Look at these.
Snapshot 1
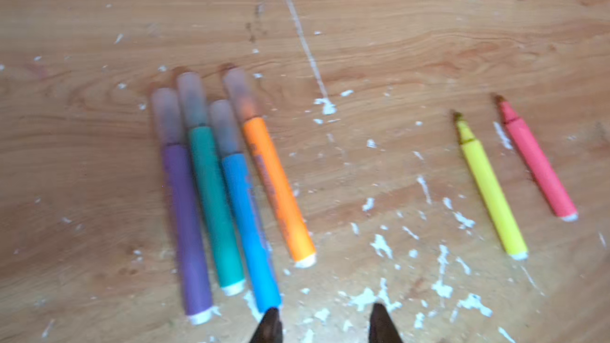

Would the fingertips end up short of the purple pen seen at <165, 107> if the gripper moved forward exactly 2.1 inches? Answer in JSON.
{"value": true}
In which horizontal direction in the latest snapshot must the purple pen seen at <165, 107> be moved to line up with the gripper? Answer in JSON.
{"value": "right"}
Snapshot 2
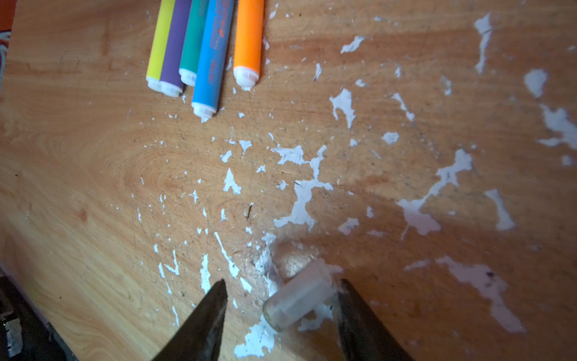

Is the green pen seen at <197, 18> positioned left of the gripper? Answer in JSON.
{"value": true}
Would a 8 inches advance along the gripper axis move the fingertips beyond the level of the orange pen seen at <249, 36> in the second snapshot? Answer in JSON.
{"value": true}
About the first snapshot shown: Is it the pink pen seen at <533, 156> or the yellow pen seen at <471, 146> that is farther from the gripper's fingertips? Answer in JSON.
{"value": "pink pen"}
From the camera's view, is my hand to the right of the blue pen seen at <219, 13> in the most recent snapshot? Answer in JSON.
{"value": true}
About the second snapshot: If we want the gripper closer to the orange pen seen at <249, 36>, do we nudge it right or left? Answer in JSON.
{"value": "left"}
